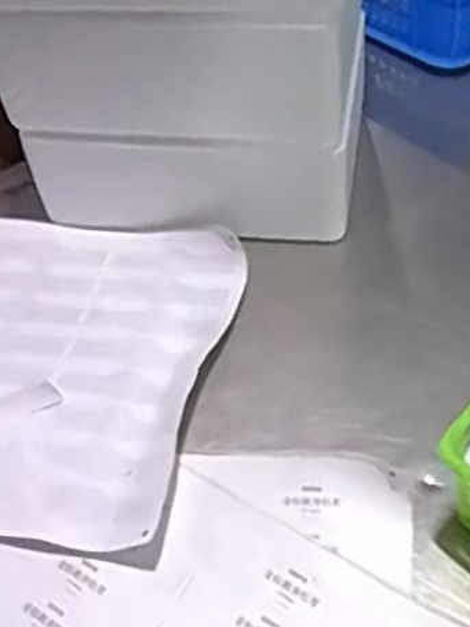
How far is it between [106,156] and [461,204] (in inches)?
14.02

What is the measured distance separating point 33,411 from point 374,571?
300mm

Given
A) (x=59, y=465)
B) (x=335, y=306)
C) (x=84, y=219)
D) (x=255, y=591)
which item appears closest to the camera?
(x=255, y=591)

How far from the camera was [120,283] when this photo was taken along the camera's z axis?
2.696 ft

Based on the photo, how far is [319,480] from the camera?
654 mm

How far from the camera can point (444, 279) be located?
803 mm

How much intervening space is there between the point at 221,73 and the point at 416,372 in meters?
0.310

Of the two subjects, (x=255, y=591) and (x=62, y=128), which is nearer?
(x=255, y=591)

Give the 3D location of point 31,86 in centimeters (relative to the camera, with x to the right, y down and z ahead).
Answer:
(-18.0, -20.1, 74.7)

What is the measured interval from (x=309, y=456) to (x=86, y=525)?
0.175 metres

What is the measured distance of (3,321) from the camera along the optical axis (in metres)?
0.797

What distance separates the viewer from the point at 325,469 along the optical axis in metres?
0.661

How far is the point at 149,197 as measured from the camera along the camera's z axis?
83.8 centimetres

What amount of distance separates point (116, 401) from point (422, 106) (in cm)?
48.8

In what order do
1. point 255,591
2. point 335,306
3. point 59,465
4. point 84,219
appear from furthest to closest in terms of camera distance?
point 84,219, point 335,306, point 59,465, point 255,591

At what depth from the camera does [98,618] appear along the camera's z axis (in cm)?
60.9

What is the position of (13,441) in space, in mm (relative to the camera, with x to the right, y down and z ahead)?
(-180, 103, 704)

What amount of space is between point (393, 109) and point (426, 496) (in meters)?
0.466

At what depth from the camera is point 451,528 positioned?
0.623 metres

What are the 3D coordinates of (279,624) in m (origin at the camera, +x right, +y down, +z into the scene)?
(0.030, 0.211, 0.593)

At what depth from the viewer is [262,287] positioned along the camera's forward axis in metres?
0.780

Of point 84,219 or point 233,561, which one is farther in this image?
point 84,219
